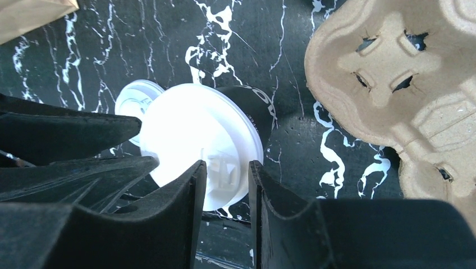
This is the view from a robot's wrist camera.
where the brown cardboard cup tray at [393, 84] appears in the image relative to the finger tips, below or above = above
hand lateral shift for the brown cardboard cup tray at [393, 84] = 13.7 centimetres right
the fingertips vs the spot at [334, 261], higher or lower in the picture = higher
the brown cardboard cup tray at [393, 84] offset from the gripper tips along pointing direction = 7.7 centimetres
